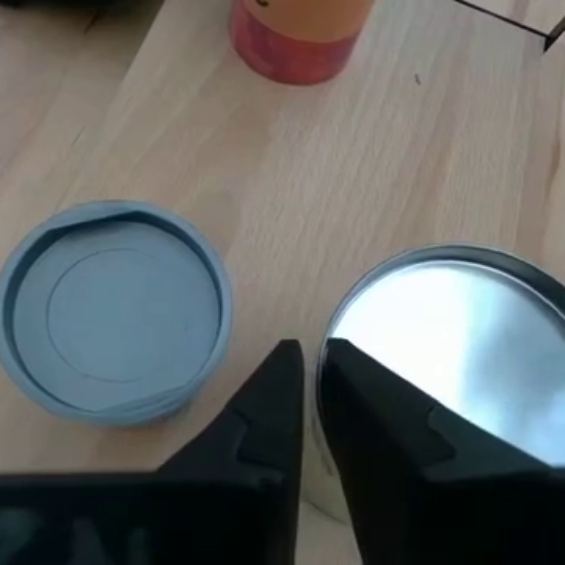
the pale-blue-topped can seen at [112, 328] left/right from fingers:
5.5 centimeters to the left.
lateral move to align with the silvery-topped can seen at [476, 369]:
3.6 centimeters to the right.
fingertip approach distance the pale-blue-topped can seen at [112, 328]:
3.5 centimeters.
